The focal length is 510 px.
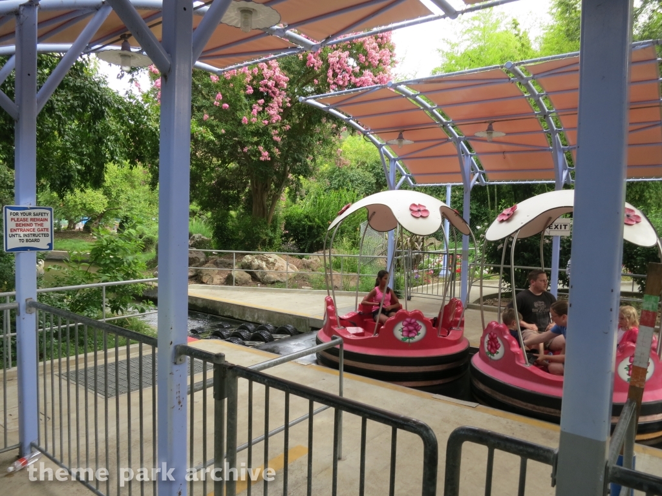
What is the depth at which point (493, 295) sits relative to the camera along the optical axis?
14461 mm

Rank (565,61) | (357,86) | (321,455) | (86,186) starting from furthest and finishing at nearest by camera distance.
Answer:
(357,86) > (86,186) > (565,61) > (321,455)

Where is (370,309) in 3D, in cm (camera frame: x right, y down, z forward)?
(65, 99, 826)

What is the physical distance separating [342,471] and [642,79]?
652 centimetres

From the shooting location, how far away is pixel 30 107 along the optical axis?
366 centimetres

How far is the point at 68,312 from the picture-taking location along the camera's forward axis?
11.2 feet

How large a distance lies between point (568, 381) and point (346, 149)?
1430 inches

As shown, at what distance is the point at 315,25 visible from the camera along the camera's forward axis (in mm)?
4746

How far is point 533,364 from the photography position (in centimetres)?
577

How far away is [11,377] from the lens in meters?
5.42

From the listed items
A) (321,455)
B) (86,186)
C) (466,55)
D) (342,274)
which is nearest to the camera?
(321,455)

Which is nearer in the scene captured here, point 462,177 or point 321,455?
point 321,455

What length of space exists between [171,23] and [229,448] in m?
2.04

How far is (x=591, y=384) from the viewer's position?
1587 mm

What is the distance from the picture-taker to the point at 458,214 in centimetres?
777

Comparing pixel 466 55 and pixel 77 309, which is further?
pixel 466 55

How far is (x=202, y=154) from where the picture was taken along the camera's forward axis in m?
17.7

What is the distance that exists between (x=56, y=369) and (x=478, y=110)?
24.6 feet

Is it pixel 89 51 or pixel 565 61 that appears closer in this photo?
pixel 89 51

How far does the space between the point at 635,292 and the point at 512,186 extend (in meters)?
4.89

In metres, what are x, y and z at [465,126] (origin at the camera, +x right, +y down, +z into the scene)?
(2.60, -2.36, 9.84)

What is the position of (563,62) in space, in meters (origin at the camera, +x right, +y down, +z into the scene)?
(3.05, -2.44, 6.67)

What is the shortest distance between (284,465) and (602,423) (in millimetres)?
1162
